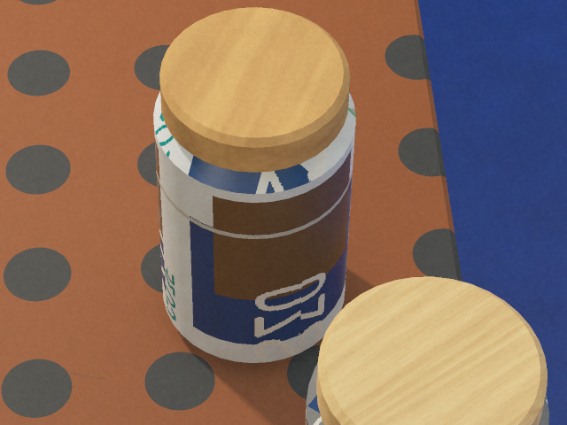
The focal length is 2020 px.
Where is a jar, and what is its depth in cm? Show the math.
Location: (254, 182)
Opposite edges: (158, 190), (351, 179)
Size in the image = √((351 − 158)² + (190 − 179)²) = 193 px
Physical size ≈ 5.9 cm
Distance = focal length × physical size / size in the image = 2020 × 5.9 / 193 = 61.8 cm
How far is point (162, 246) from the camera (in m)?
0.646
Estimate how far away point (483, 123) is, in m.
1.586
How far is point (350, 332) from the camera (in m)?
0.515
